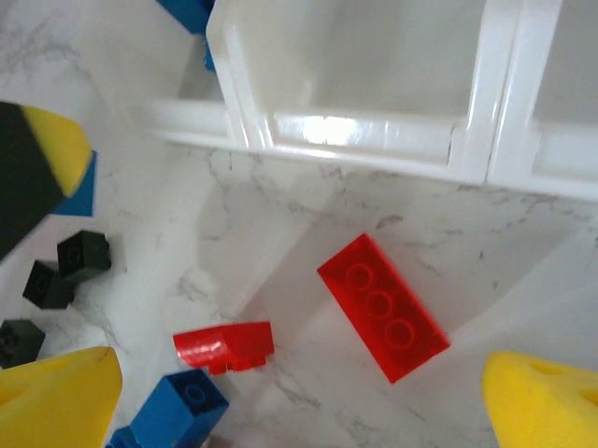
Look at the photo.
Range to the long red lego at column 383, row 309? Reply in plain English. That's 17.3 cm.
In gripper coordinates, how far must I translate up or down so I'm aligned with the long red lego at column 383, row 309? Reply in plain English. Shift 3.6 cm down.
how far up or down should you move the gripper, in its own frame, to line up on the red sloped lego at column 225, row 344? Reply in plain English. Move the gripper 5.5 cm down.
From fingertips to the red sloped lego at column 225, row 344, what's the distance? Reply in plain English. Distance is 9.5 cm.
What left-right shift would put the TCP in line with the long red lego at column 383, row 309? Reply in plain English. Approximately 3.8 cm to the right.
